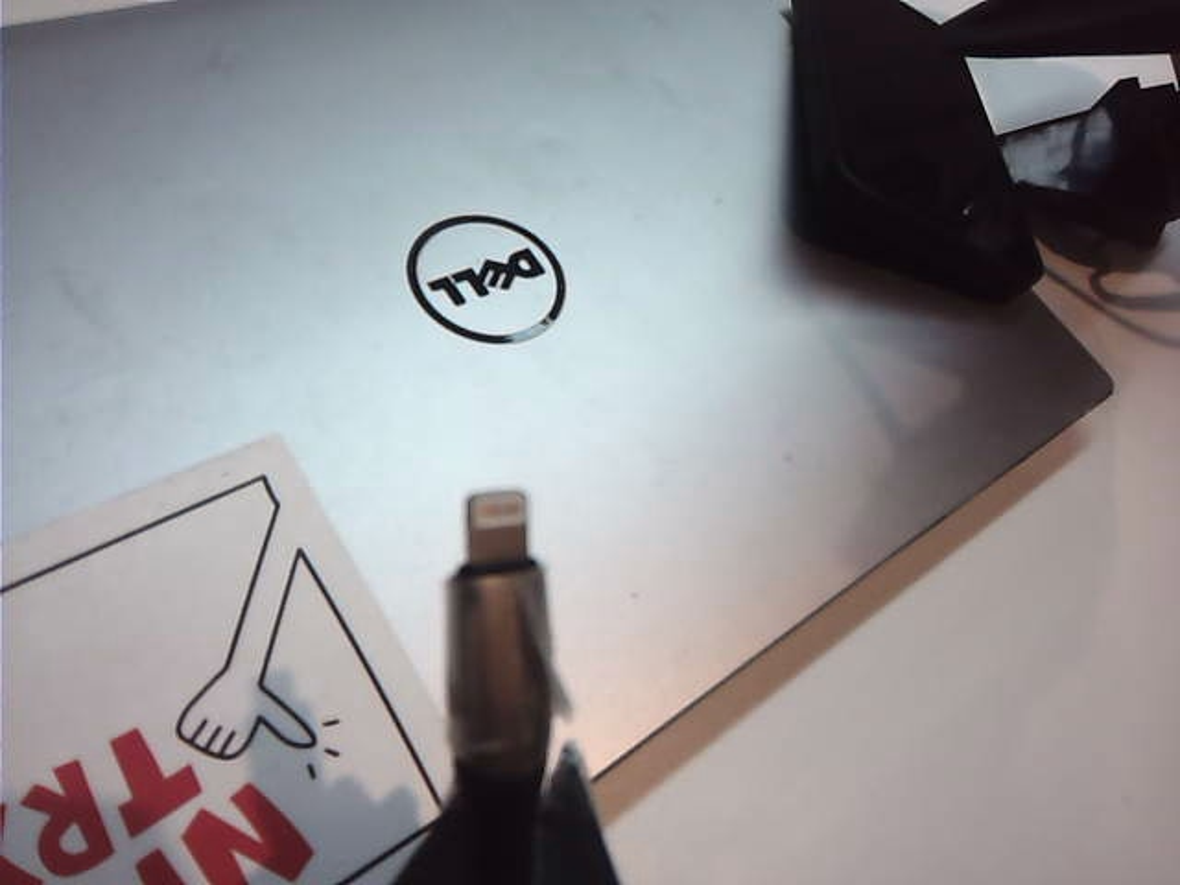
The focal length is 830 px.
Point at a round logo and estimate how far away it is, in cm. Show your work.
Pixel: (485, 277)
Opposite edges: (410, 280), (563, 280)
Apparent size = 563 - 410 = 153 px
True size ≈ 3.9 cm
Distance = focal length × true size / apparent size = 830 × 3.9 / 153 = 21.2 cm
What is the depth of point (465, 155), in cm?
23.1
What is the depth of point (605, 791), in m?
0.182
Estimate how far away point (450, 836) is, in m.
0.080
